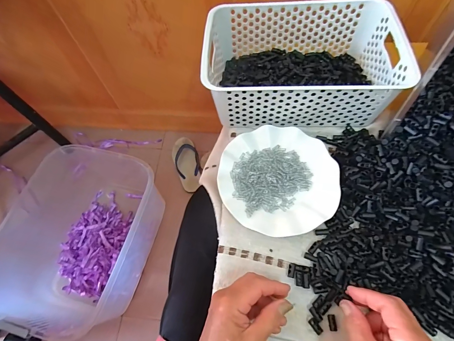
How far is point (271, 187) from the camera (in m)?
0.402
